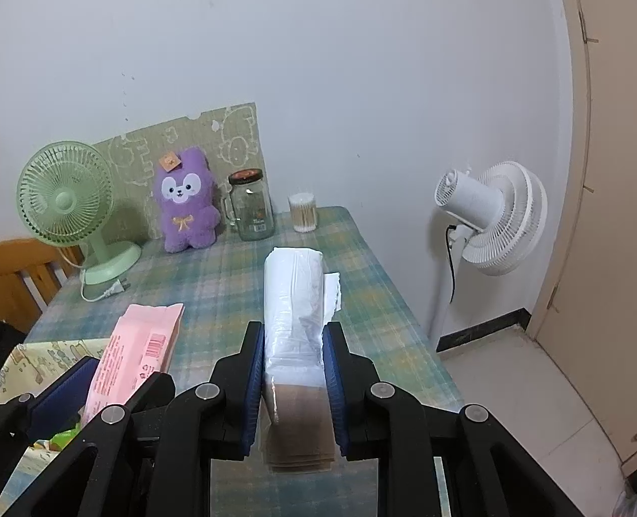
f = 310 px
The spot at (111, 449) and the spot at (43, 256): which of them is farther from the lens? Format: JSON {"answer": "spot at (43, 256)"}
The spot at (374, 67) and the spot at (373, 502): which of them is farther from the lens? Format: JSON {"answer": "spot at (374, 67)"}
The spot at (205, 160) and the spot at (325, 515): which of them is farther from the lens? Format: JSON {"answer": "spot at (205, 160)"}
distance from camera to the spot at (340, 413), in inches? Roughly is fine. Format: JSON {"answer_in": 3}
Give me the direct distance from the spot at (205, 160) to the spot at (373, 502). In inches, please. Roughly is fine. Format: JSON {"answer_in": 27}
